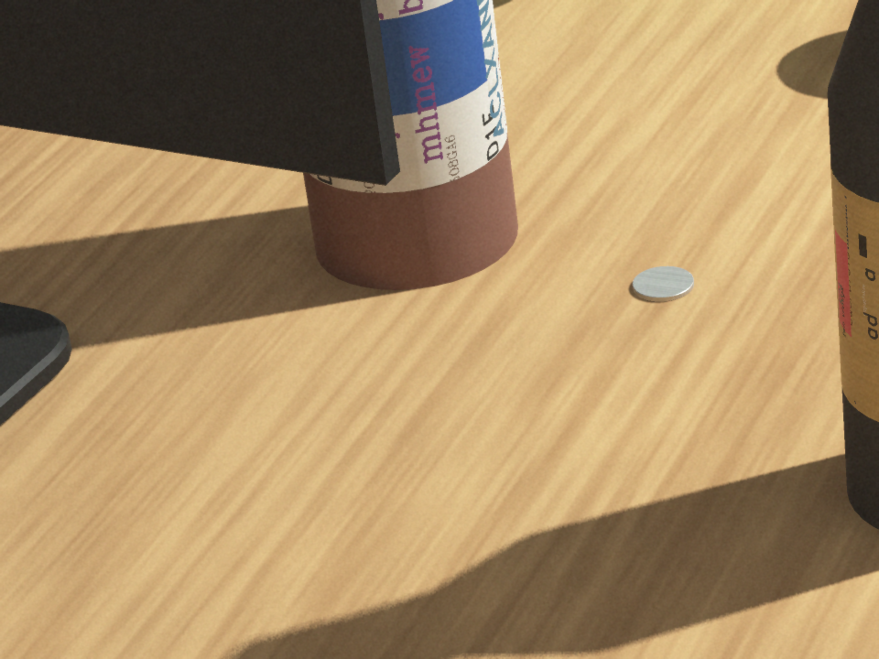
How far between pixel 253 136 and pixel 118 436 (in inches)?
7.31

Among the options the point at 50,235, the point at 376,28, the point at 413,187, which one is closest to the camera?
the point at 376,28

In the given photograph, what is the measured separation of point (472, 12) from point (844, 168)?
213mm

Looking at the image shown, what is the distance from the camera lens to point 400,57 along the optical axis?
3.134 ft

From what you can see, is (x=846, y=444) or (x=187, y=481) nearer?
(x=846, y=444)

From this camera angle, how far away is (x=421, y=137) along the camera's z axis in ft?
3.189

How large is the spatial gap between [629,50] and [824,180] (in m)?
0.144

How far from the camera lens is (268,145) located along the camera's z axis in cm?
78.7

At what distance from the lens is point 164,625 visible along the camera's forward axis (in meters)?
0.845

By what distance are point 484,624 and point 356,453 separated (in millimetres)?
107

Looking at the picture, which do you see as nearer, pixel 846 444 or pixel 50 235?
pixel 846 444

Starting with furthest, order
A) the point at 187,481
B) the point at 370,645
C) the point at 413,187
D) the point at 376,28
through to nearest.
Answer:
the point at 413,187 > the point at 187,481 > the point at 370,645 > the point at 376,28

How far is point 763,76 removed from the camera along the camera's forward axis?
111.5 centimetres

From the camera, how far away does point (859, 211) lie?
79.0 cm

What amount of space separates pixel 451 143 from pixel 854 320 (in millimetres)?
211

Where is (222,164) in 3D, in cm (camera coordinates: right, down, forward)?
(-8.6, -6.6, 110.5)

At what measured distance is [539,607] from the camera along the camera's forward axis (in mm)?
831

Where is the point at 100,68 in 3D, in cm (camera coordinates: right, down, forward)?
(-9.8, -7.5, 80.4)

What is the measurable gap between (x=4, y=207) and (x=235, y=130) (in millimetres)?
325

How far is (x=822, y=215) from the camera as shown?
101.4 cm

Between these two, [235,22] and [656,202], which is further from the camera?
[656,202]

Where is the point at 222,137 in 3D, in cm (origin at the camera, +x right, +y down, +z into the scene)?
(-6.2, -5.5, 79.4)

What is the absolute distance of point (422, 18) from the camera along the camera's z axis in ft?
3.118
